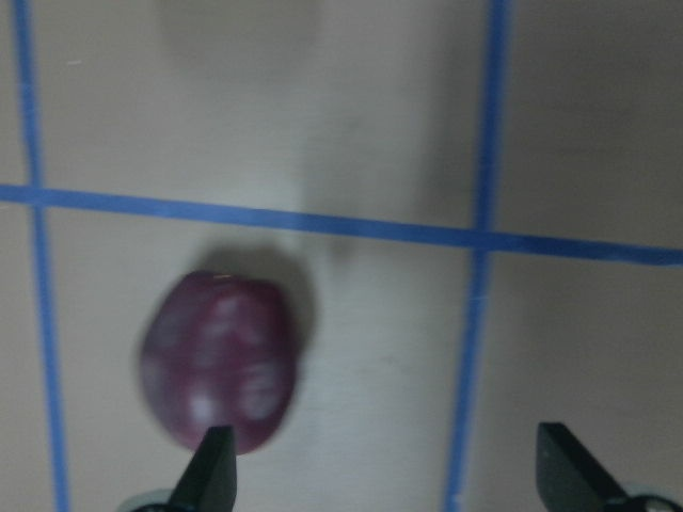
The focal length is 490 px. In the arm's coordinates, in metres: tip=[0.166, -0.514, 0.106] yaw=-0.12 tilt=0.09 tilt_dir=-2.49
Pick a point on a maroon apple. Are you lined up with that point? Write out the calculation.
Maroon apple: pixel (219, 347)
Spot straight below the gripper: (381, 324)
Offset right in the picture ≈ -0.076 m
Offset up in the picture ≈ 0.003 m
Picture right, in the arm's axes = (cos(yaw), sin(yaw)) = (cos(-0.12), sin(-0.12)) = (0.993, -0.120)
Picture up, in the arm's axes = (-sin(yaw), cos(yaw)) = (0.120, 0.993)
Move = offset right × picture right + offset up × picture up = -0.076 × (0.993, -0.120) + 0.003 × (0.120, 0.993) = (-0.075, 0.012) m
Target = tip + move = (0.166, -0.514) + (-0.075, 0.012) = (0.091, -0.502) m
Length of the move = √((-0.075)² + 0.012²) = 0.076 m
Lined up (within 0.02 m)? 0.076 ≥ 0.02, so no
